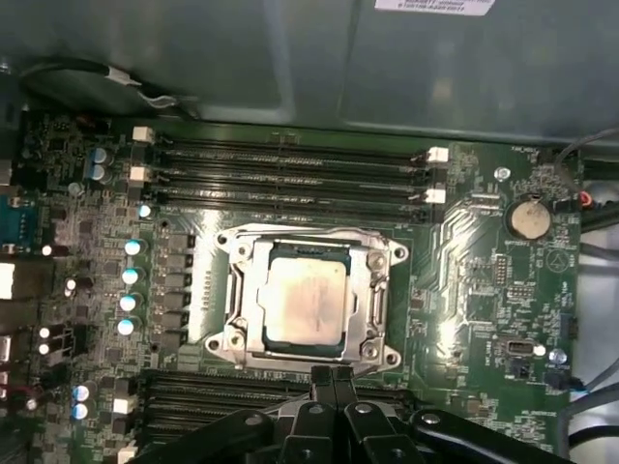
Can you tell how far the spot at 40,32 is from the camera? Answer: 13.4 cm
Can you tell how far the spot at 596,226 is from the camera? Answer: 21.2 cm
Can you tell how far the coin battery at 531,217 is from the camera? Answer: 19.7 cm
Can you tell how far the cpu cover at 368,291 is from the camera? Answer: 19.6 cm
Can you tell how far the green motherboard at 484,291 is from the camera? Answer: 20.2 cm
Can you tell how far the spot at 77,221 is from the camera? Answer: 20.5 cm
